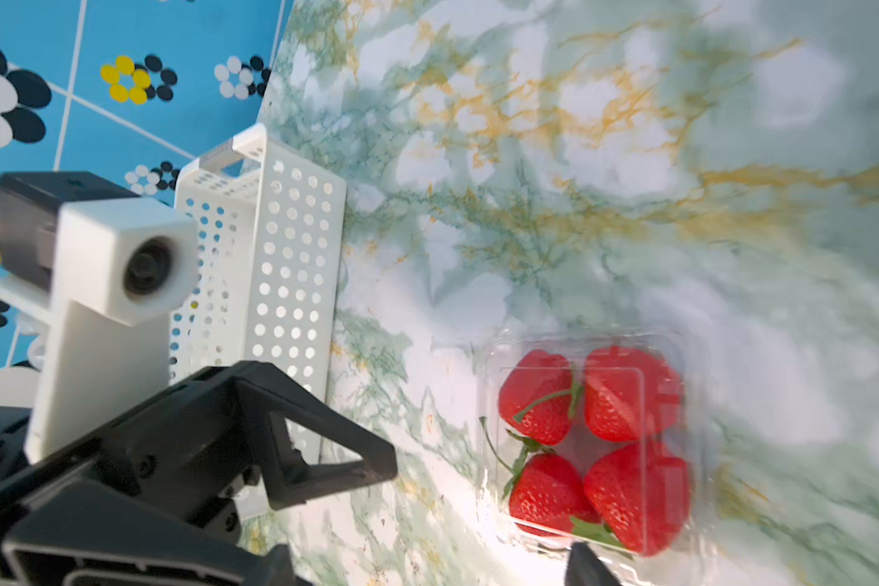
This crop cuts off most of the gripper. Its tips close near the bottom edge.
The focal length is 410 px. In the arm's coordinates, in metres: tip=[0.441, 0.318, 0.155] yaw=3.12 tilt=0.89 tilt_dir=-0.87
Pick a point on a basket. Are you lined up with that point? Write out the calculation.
Basket: at (264, 277)
Where the gripper would land if it went straight down: (584, 491)
Error right in the image ≈ -0.224 m
Error up in the image ≈ 0.124 m
Image right, in the arm's axes = (cos(yaw), sin(yaw)) = (cos(3.12), sin(3.12)) = (-1.000, 0.022)
Image up, in the arm's axes = (-sin(yaw), cos(yaw)) = (-0.022, -1.000)
Move = error right × image right + error up × image up = -0.224 × (-1.000, 0.022) + 0.124 × (-0.022, -1.000) = (0.221, -0.129) m
Target = tip + move = (0.441, 0.318) + (0.221, -0.129) = (0.662, 0.189) m
Distance to move = √(0.221² + (-0.129)²) = 0.256 m
Lined up (within 0.02 m)? 0.256 ≥ 0.02, so no
